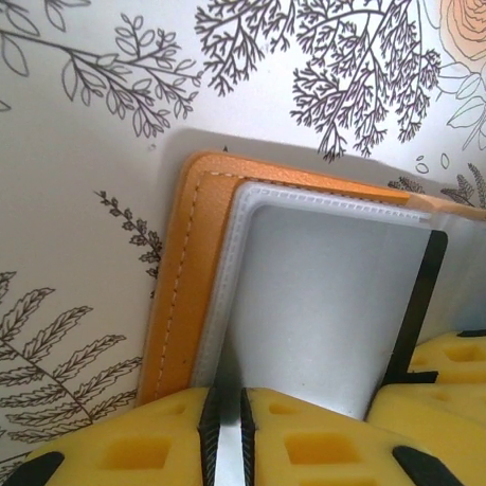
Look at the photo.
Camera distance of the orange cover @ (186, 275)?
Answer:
8.0 centimetres.
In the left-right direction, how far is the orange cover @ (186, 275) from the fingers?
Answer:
Left: 0.8 centimetres.
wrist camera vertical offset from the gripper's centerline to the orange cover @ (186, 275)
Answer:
Up: 3.3 centimetres.
